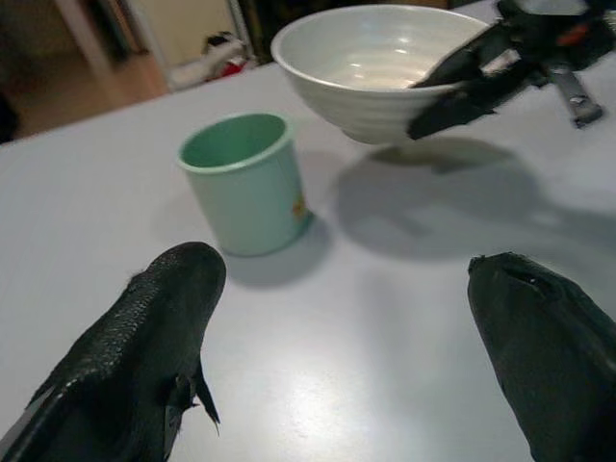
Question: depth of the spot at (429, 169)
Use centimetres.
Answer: Maybe 34.0 cm.

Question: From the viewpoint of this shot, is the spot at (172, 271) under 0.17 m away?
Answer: Yes.

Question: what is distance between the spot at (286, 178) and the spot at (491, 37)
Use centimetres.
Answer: Around 14.8 cm, point to point.

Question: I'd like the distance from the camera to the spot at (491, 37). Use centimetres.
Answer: Looks like 22.5 cm.

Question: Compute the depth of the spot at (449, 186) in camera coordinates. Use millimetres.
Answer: I'd say 320 mm.

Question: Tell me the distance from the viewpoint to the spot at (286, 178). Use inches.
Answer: The depth is 10.4 in.

